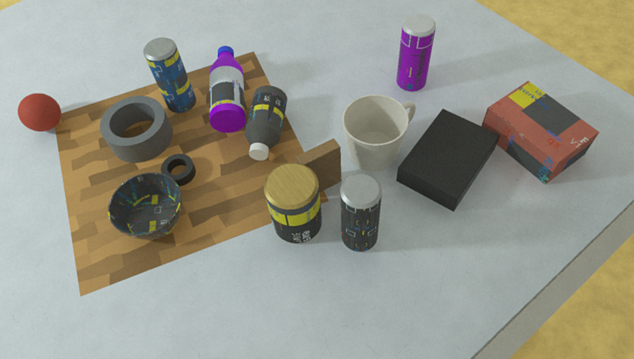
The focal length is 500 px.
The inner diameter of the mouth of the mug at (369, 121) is 10 cm.
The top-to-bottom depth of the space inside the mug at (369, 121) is 8 cm.
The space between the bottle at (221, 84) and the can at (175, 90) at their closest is 3 cm.
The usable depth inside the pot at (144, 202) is 4 cm.
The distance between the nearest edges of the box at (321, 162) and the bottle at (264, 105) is 7 cm.
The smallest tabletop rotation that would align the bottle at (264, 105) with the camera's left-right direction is 84°.
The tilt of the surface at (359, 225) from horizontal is 90°.
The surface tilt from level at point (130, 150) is 90°.
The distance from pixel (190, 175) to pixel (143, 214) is 9 cm.
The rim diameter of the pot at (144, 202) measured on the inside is 10 cm.
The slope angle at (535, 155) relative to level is 90°.
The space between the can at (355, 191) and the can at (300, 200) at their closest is 3 cm.
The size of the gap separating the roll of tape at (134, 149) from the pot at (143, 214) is 6 cm.
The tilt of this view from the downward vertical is 33°.
